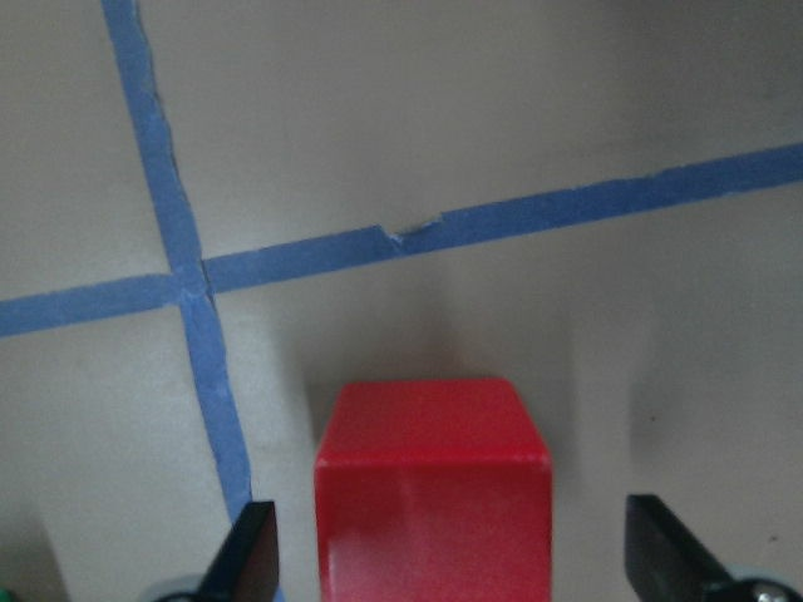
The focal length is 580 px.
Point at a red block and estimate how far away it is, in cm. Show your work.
Position in the image: (433, 469)
Edges: (315, 490), (550, 490)
Apparent size = 550 - 315 = 235 px
Physical size ≈ 4.8 cm
Depth = focal length * physical size / apparent size = 580 * 4.8 / 235 = 11.8 cm
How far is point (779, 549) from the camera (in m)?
0.175
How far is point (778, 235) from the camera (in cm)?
15.8
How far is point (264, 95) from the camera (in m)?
0.153
